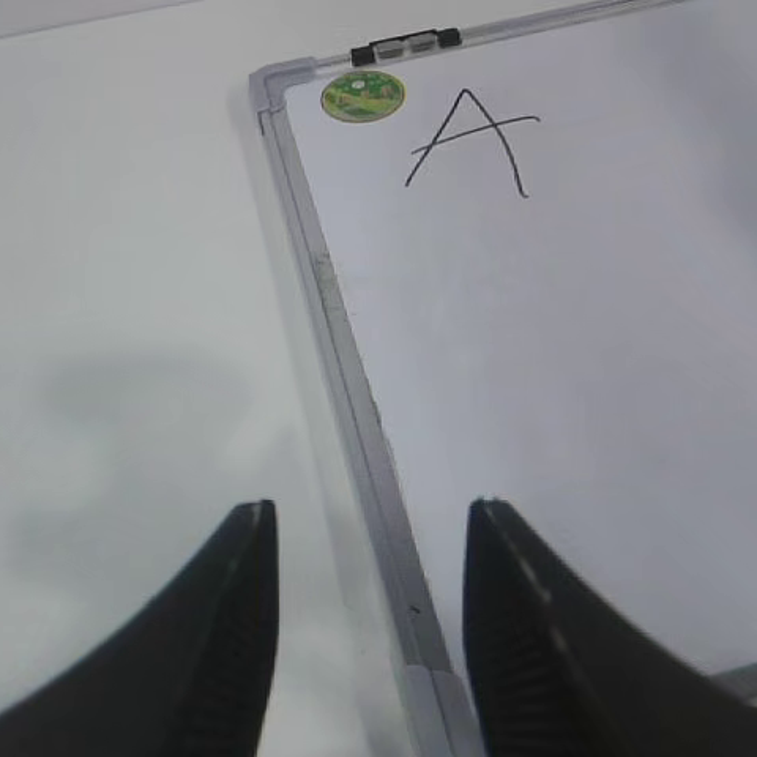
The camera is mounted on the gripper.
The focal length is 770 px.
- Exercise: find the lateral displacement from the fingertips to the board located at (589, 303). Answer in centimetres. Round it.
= right: 12
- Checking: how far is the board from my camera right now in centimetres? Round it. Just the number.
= 40
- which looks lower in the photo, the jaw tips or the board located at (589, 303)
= the jaw tips
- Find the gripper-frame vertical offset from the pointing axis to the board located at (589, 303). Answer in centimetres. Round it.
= down: 5
